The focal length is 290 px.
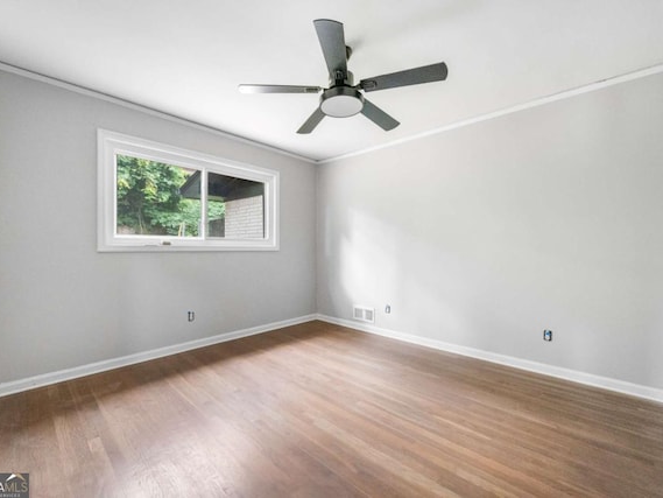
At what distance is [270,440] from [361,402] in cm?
77

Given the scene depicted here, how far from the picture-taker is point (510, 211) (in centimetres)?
307

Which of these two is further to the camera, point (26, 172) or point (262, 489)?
point (26, 172)

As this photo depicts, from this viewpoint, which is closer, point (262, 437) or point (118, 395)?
point (262, 437)

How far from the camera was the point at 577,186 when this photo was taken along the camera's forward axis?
2702 millimetres

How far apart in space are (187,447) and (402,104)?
130 inches

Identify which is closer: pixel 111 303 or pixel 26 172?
pixel 26 172

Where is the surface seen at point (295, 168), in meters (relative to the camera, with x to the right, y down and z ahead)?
(-0.58, -1.28, 4.64)

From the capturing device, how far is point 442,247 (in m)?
3.55

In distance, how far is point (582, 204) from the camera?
268cm

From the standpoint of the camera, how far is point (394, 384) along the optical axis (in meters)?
2.62

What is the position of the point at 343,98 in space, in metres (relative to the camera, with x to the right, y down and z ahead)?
(0.08, -1.04, 2.03)

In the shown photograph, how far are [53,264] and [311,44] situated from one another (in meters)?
2.80

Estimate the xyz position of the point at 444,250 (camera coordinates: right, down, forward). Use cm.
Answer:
(135, 1, 353)

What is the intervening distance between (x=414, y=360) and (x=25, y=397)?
11.2 ft

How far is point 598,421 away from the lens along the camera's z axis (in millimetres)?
2065

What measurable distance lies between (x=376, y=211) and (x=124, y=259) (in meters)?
3.08

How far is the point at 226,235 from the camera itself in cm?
387

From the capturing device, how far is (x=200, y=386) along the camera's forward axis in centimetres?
252

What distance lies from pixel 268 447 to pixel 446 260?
2696mm

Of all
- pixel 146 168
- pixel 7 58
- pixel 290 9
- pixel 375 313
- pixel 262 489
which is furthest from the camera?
pixel 375 313

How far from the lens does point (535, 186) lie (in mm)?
2918

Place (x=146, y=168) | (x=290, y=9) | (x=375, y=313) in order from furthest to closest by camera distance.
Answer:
(x=375, y=313) > (x=146, y=168) > (x=290, y=9)
